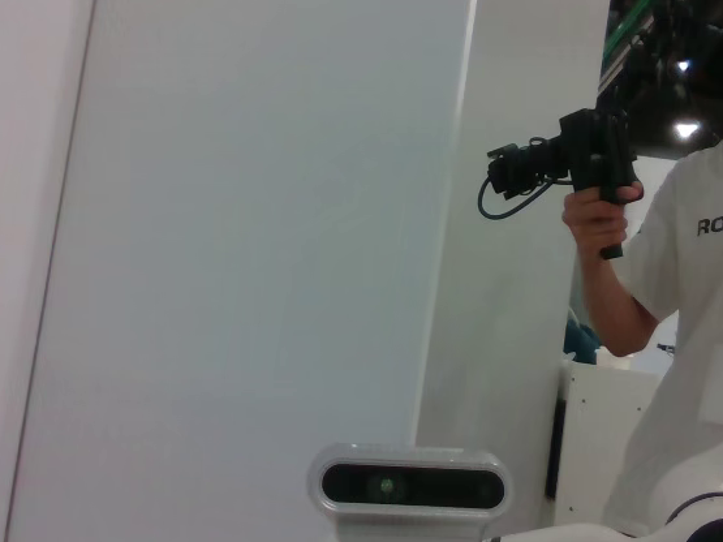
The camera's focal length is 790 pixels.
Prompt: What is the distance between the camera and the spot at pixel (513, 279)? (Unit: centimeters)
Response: 187.9

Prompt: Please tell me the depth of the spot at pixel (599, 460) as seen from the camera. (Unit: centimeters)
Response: 170.3

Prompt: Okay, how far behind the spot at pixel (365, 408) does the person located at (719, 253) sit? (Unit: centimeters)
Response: 26.2

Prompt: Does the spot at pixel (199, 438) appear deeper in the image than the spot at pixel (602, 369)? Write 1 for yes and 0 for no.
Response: 0

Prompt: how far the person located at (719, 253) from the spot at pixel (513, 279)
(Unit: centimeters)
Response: 82.6

